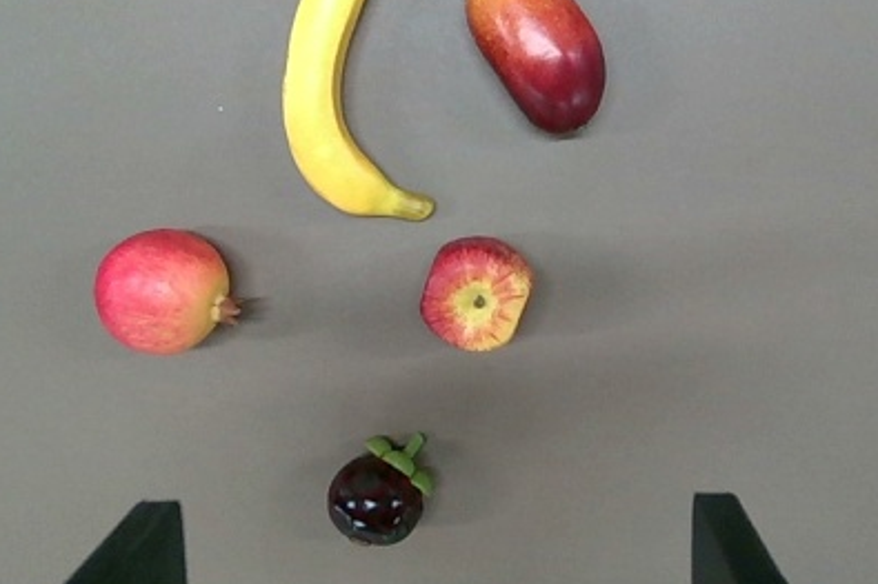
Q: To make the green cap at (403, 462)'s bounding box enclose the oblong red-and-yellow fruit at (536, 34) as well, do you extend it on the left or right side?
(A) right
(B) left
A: (A)
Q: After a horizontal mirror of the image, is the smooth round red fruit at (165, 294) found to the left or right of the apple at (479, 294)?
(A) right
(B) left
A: (A)
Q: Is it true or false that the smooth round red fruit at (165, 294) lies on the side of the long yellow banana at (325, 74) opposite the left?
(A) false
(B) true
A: (A)
